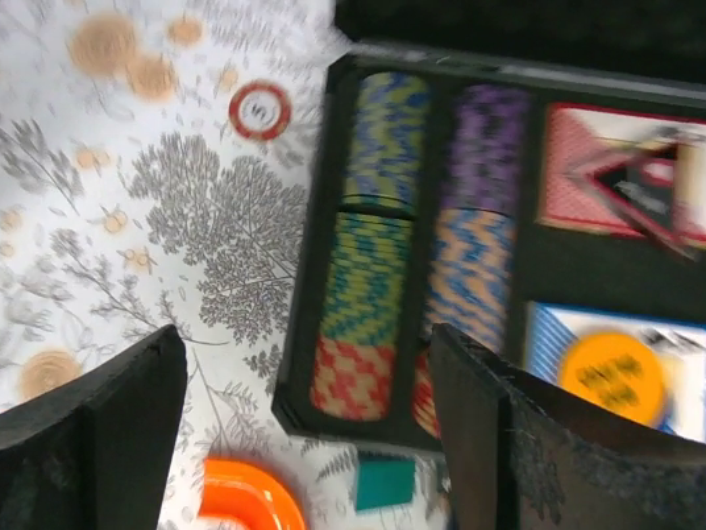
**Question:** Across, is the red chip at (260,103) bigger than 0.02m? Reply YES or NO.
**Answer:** YES

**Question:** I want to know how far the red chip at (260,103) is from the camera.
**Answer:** ~0.364m

